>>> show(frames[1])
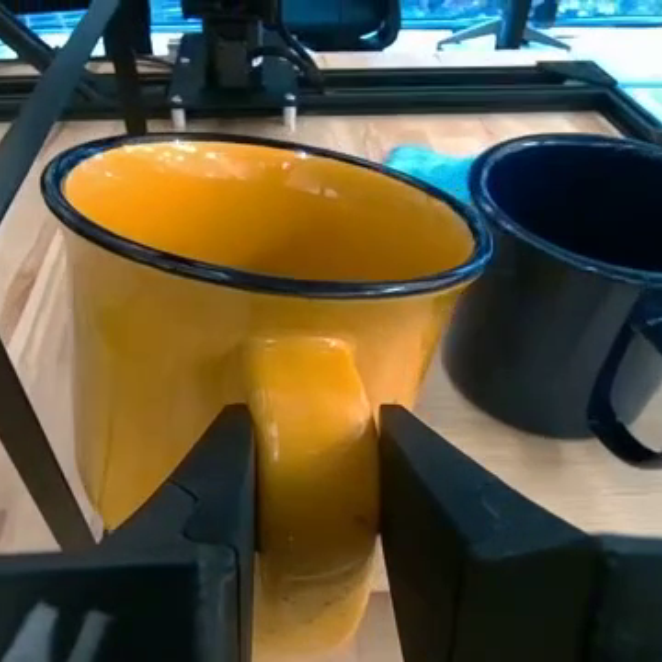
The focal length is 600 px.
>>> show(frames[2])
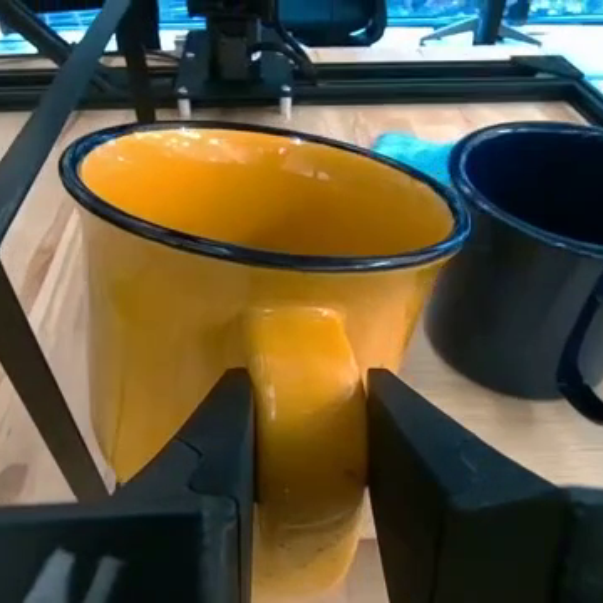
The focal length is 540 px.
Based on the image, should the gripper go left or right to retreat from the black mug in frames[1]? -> left
